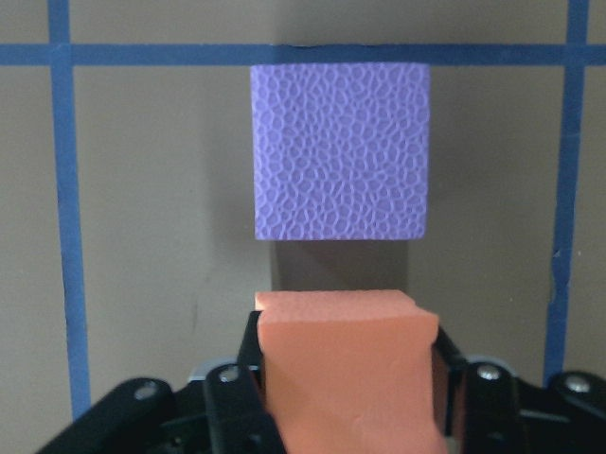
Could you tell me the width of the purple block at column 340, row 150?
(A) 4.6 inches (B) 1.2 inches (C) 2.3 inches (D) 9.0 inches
(C) 2.3 inches
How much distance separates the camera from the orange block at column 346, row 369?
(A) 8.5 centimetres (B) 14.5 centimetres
(B) 14.5 centimetres
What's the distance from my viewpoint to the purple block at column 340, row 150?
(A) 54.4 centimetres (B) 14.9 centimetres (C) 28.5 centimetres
(B) 14.9 centimetres
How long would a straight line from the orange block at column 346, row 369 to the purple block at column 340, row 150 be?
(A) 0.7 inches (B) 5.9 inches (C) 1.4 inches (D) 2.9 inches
(D) 2.9 inches
